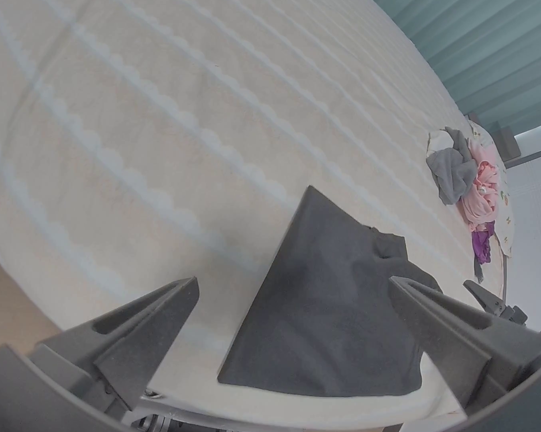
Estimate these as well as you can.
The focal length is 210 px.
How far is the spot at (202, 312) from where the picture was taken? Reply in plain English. Depth: 17.1 centimeters.
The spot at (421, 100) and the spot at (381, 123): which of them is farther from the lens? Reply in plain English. The farther one is the spot at (421, 100).
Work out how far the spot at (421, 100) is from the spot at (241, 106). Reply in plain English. About 61.8 centimeters apart.
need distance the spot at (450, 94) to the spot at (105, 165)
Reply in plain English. Looks like 188.7 centimeters.
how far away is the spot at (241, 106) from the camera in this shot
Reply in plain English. 21.5 centimeters or so.
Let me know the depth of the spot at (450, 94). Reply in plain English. Somewhere near 100.4 centimeters.
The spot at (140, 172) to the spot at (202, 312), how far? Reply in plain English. roughly 13.1 centimeters
